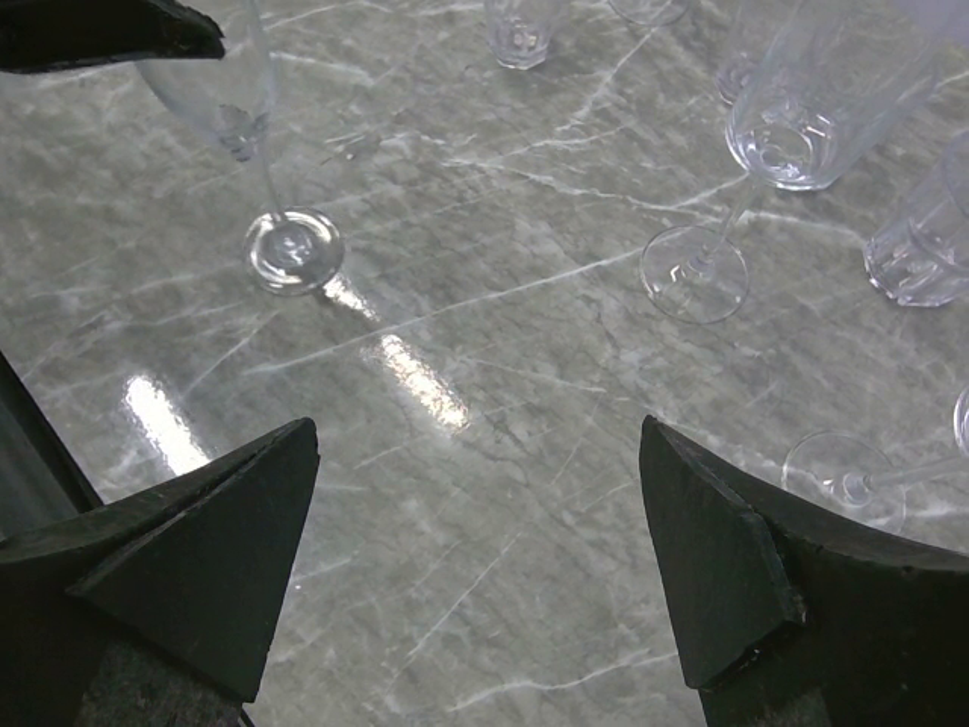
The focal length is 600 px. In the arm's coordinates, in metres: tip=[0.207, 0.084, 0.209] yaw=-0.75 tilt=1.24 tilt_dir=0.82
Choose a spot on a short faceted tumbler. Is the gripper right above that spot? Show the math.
Short faceted tumbler: at (916, 258)
Spot straight below the gripper: (484, 521)
Offset right in the image ≈ 0.278 m
Offset up in the image ≈ 0.166 m
Image right, in the arm's axes = (cos(yaw), sin(yaw)) = (cos(-0.75), sin(-0.75)) = (0.732, -0.682)
Image up, in the arm's axes = (-sin(yaw), cos(yaw)) = (0.682, 0.732)
Move = offset right × image right + offset up × image up = 0.278 × (0.732, -0.682) + 0.166 × (0.682, 0.732) = (0.317, -0.068) m
New position = tip + move = (0.207, 0.084) + (0.317, -0.068) = (0.524, 0.016) m
Length of the move = √(0.317² + (-0.068)²) = 0.324 m
Lined up (within 0.02 m)? 0.324 ≥ 0.02, so no
